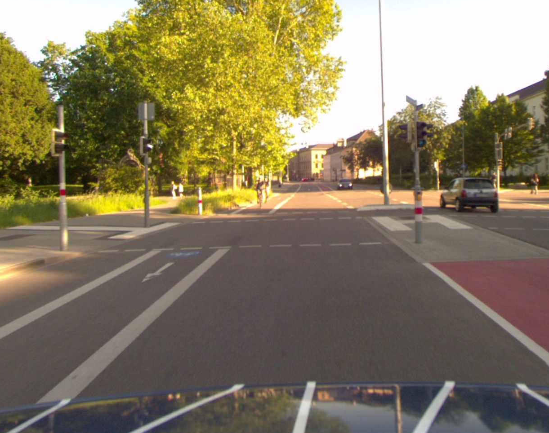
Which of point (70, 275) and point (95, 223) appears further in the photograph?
point (95, 223)

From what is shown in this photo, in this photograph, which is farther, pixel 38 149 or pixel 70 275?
pixel 38 149

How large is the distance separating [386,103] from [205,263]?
42.2 feet

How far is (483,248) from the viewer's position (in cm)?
838

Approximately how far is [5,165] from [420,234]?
32386 millimetres

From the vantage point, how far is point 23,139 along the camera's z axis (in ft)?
105

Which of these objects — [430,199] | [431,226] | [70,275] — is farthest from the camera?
[430,199]

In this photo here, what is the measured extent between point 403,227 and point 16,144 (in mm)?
30122

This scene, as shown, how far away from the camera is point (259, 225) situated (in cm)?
1465

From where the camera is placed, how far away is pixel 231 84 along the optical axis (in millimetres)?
33283

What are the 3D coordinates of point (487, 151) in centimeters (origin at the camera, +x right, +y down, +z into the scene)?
(2450, -742, 4394)

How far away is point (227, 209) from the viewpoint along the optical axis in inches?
848

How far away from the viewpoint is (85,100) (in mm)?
45417

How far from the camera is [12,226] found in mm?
15471

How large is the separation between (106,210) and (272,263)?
16.2 meters

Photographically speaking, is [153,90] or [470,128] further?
[153,90]

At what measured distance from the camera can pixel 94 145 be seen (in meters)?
45.2

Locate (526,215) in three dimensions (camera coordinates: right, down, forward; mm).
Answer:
(9890, -34, 15117)

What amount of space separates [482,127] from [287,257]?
48.1m

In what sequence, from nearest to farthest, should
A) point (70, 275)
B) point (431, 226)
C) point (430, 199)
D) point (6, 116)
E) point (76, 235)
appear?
point (70, 275) < point (431, 226) < point (76, 235) < point (430, 199) < point (6, 116)

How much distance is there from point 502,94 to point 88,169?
52174 mm

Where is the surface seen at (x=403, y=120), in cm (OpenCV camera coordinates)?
(1641, -1203, 4915)

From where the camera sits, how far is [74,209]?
19.4 meters
